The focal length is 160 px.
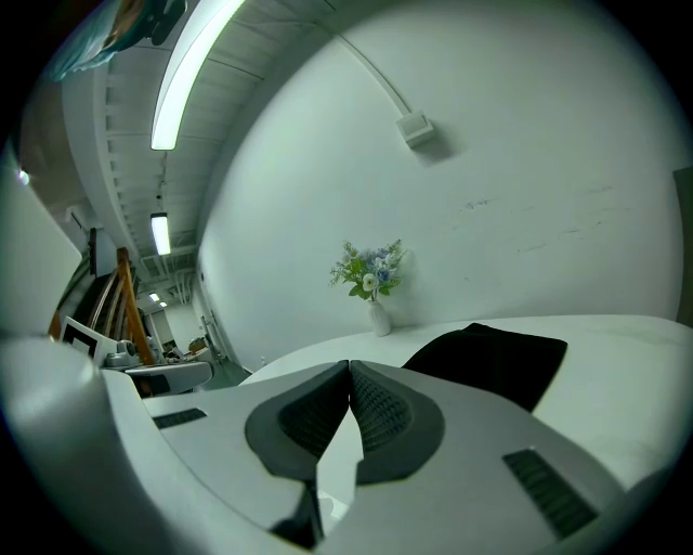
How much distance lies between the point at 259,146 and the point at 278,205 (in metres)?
0.53

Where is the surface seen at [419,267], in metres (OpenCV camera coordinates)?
(0.221, -0.036, 0.484)

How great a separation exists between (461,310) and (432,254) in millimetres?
193

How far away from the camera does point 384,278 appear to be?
38.8 centimetres

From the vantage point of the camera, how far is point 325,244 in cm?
67.5

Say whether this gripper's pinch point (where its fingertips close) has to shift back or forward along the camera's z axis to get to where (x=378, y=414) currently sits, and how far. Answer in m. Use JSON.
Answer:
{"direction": "back", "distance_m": 0.038}

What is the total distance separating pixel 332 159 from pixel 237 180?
3.343ft

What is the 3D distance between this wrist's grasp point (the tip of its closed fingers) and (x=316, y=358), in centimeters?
50.4

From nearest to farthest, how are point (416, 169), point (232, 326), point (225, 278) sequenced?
point (416, 169) < point (225, 278) < point (232, 326)

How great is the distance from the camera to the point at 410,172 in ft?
1.42

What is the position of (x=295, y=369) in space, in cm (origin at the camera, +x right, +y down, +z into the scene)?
(-18.2, 30.8, 50.5)

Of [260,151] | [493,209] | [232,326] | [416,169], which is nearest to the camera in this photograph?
[493,209]

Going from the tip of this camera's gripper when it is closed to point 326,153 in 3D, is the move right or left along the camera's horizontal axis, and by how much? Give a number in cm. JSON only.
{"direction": "left", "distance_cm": 8.3}

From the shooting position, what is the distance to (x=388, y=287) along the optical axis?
1.468ft

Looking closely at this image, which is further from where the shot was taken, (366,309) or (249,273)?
(249,273)

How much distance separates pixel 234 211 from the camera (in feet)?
3.82

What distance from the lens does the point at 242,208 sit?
3.521 feet

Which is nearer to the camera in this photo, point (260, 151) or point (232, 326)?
point (260, 151)

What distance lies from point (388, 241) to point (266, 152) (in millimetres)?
944

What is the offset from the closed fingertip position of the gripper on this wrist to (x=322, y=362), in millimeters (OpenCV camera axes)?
(-79, 222, 396)

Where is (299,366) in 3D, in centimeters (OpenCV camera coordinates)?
(-16.9, 30.4, 51.5)

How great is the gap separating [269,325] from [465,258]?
126.3 centimetres

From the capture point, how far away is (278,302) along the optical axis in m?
0.99

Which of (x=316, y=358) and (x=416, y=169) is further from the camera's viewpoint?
(x=316, y=358)

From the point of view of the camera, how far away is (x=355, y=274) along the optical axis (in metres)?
0.48

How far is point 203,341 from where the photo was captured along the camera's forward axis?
3.23 m

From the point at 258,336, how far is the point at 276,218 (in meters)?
1.09
